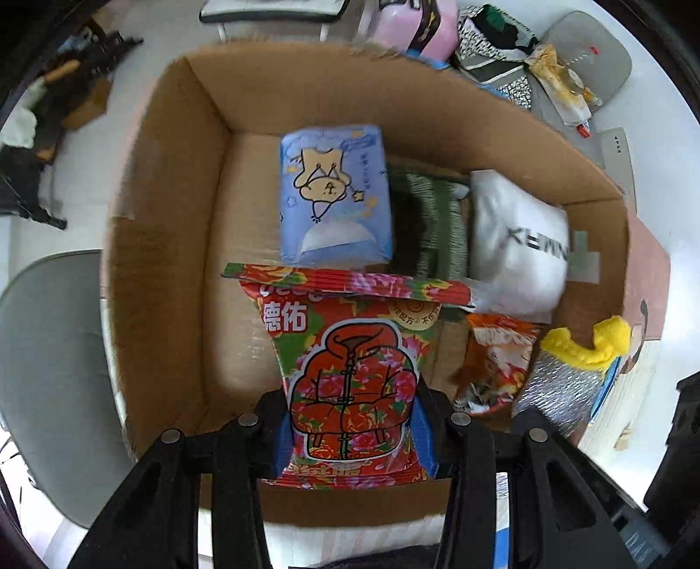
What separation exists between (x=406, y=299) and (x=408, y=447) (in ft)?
0.20

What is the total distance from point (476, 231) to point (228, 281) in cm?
19.2

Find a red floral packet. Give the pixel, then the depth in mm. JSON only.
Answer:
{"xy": [350, 372], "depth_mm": 89}

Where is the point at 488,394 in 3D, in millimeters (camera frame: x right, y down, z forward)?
(116, 82, 196)

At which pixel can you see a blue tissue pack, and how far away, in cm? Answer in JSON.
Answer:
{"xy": [335, 197], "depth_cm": 16.2}

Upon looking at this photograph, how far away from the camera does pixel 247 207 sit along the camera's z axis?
0.19m

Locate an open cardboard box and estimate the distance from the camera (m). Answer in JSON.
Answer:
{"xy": [175, 245], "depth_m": 0.128}

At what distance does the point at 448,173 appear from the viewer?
0.680 ft

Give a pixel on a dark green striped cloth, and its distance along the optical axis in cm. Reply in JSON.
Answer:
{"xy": [431, 228], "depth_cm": 17.1}

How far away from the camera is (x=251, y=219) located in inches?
7.40

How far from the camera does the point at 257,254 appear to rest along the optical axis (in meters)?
0.19

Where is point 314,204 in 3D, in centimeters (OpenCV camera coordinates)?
(-2.4, -5.9, 16.3)

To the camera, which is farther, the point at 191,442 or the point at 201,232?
the point at 201,232

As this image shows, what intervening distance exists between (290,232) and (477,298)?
14.1cm

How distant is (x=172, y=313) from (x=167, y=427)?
0.07 m

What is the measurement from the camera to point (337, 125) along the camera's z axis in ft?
0.55

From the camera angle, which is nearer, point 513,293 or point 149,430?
point 149,430

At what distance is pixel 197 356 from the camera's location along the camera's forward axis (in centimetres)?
17.9

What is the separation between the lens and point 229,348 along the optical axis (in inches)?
7.86

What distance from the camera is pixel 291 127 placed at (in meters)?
0.17

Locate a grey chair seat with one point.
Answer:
(48,372)

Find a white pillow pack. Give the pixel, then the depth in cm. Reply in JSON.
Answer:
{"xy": [516, 245], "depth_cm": 16.3}

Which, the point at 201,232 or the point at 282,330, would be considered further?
the point at 201,232
